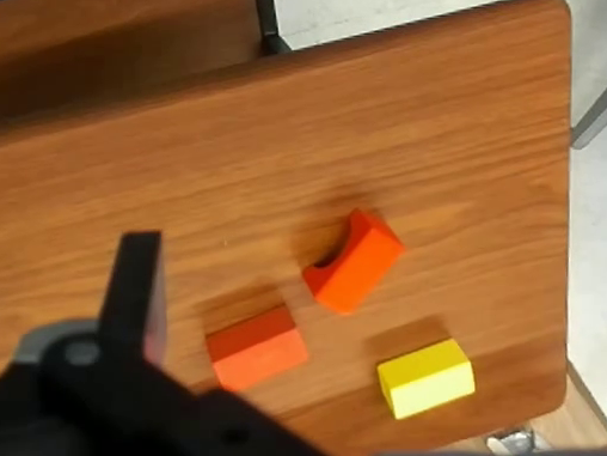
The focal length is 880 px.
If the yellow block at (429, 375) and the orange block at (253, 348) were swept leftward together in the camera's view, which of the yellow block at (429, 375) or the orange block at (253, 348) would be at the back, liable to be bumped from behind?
the yellow block
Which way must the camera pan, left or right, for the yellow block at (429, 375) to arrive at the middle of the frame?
right
